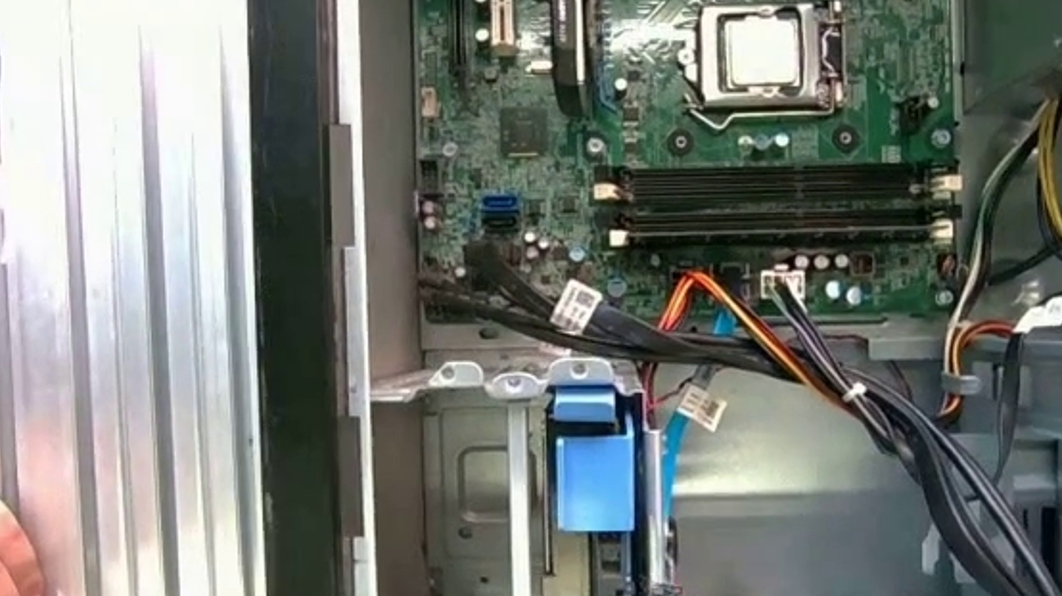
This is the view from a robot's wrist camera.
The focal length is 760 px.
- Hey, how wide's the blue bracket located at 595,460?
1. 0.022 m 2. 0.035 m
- 1. 0.022 m
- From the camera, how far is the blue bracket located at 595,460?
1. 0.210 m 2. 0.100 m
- 1. 0.210 m
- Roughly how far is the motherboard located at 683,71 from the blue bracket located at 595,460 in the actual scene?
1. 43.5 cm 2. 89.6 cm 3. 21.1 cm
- 3. 21.1 cm
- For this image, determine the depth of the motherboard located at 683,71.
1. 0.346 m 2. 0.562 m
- 1. 0.346 m
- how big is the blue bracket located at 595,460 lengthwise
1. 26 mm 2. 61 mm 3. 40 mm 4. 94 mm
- 3. 40 mm
